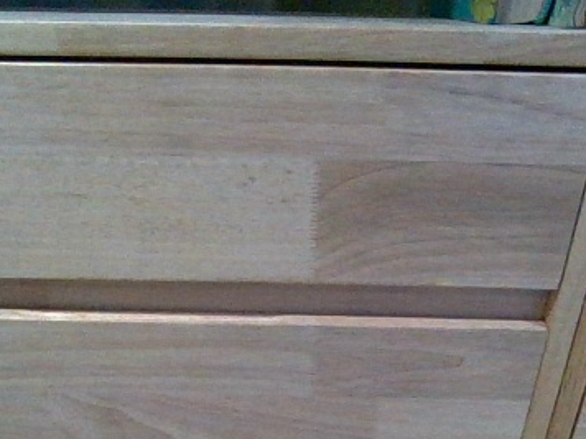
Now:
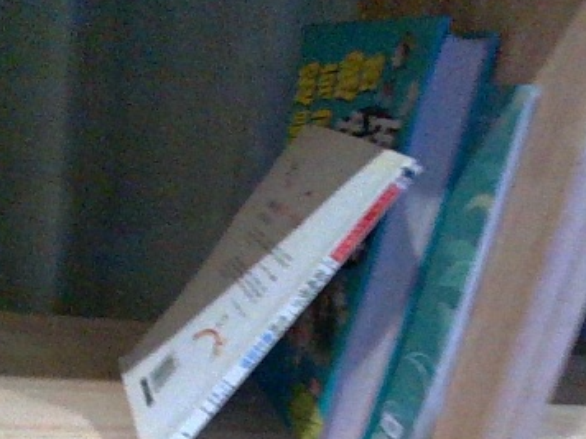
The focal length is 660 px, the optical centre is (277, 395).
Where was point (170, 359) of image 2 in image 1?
out of view
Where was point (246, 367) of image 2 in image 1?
out of view
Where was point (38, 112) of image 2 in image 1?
out of view
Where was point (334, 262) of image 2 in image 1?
out of view
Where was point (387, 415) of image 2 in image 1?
out of view
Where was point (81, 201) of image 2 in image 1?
out of view
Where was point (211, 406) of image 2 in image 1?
out of view
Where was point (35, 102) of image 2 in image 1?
out of view
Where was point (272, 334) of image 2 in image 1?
out of view
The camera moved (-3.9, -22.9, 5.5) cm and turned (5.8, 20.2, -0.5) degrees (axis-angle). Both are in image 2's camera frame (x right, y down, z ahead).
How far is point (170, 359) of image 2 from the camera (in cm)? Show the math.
Match in image 1: out of view, so can't triangulate
Depth: about 40.6 cm
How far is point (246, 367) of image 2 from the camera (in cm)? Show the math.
Match in image 1: out of view, so can't triangulate
Depth: about 33.6 cm
